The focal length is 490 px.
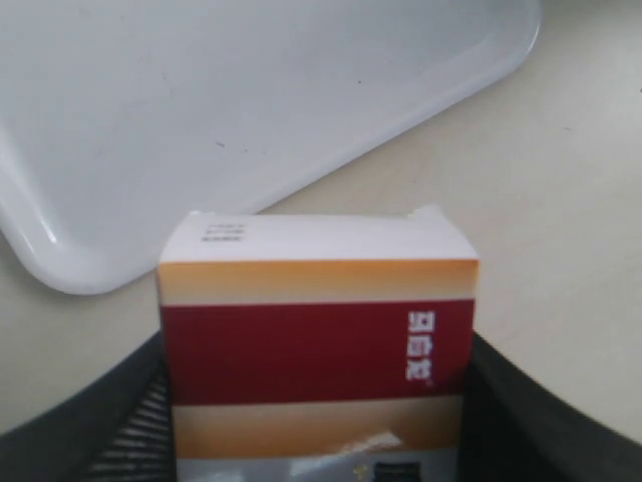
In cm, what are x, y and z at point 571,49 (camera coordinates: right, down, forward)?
(12.3, -8.2, 24.3)

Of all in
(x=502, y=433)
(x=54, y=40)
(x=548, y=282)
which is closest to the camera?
(x=502, y=433)

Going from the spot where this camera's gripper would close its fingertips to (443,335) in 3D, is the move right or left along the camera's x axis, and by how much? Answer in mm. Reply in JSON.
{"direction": "right", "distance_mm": 21}

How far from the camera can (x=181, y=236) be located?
0.314ft

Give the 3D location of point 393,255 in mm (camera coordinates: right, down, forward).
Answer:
(13, 7, 89)

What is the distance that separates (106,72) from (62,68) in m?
0.018

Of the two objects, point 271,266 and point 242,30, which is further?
point 242,30

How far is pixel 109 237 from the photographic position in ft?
0.730

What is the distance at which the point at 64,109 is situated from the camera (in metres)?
0.219

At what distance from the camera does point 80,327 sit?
0.224 metres

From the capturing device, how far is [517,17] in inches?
9.24

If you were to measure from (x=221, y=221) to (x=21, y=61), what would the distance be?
0.166 m

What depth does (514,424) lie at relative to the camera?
75 millimetres

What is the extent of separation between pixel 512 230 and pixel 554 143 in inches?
1.87

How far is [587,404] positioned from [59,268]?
0.851 feet

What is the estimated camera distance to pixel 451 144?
0.784 ft

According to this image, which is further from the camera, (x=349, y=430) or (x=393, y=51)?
(x=393, y=51)

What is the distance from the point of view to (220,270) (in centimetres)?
8.5

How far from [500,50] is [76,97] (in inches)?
7.65

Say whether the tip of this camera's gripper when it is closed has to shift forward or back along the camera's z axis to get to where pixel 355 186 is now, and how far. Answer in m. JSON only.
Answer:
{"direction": "forward", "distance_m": 0.115}

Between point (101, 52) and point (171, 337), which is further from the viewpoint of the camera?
point (101, 52)

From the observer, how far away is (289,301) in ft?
0.287

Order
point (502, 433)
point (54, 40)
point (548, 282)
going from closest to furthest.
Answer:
point (502, 433) → point (54, 40) → point (548, 282)

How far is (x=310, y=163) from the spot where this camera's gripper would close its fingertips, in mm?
123

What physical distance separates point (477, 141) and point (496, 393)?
17.7cm

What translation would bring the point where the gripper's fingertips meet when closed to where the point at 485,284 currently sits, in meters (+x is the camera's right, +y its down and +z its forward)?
(0.080, 0.000, 0.124)

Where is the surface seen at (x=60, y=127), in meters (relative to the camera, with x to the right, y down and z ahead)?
(-0.113, -0.040, 0.219)
